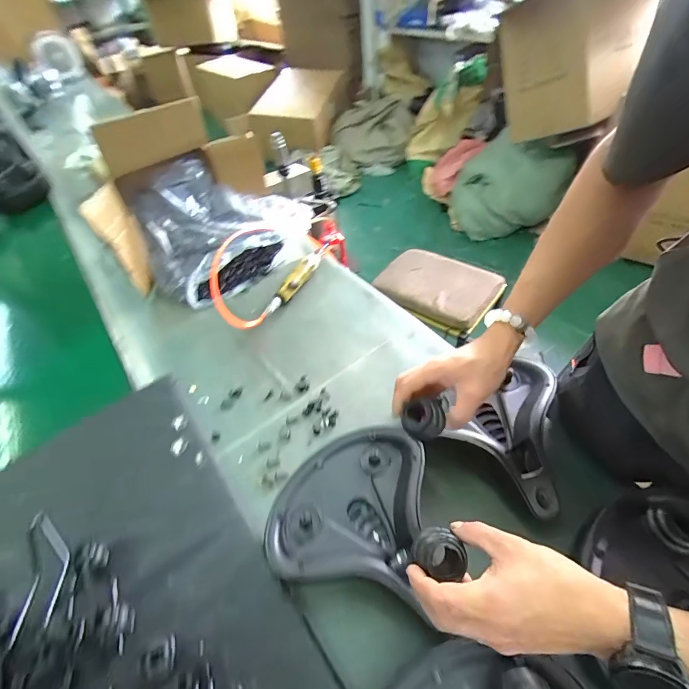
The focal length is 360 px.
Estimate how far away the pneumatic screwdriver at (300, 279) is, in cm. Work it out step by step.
Edges: (327, 243), (266, 314)
True size parallel to the image plane ≈ 23.0 cm
Size in pixels = √((327 − 266)² + (314 − 243)²) = 94 px
Distance from the camera = focal length × true size / size in pixels = 360 × 23.0 / 94 = 88.1 cm
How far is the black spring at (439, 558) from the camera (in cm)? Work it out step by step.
Edges: (411, 554), (467, 554)
True size parallel to the image plane ≈ 5.2 cm
Size in pixels = 467 − 411 = 56 px
Distance from the camera = focal length × true size / size in pixels = 360 × 5.2 / 56 = 33.4 cm
